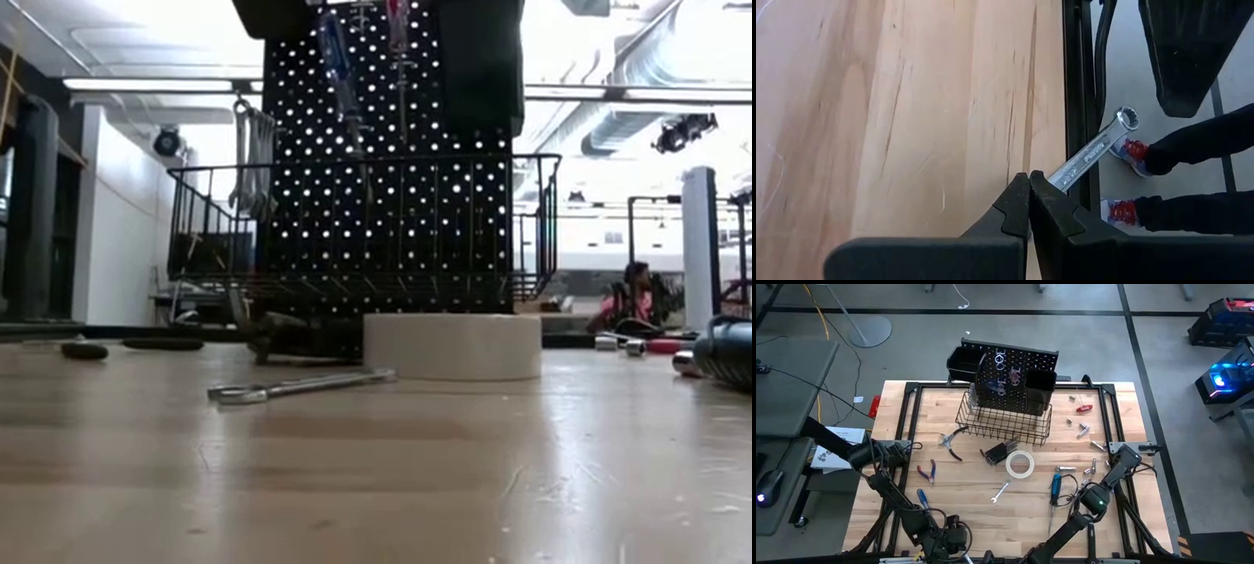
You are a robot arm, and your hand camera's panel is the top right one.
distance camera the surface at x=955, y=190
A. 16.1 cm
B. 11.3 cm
B
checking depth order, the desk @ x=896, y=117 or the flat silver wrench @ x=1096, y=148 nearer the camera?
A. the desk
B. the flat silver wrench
A
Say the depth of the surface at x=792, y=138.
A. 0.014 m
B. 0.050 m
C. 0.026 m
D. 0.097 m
D
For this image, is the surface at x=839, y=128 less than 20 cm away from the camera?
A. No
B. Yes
B
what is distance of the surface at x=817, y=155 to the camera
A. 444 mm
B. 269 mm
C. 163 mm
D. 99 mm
D
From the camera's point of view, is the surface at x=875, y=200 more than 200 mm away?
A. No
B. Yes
A
